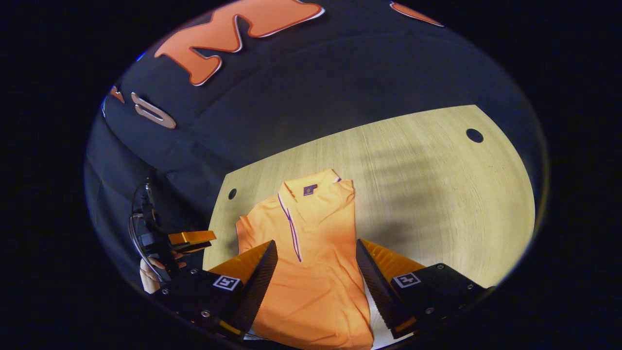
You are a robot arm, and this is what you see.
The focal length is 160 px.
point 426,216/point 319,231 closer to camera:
point 426,216
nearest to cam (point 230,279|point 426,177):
point 230,279
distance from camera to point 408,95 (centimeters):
29.3
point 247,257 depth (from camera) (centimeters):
10.6
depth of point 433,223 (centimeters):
20.8
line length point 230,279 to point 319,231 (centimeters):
26.1
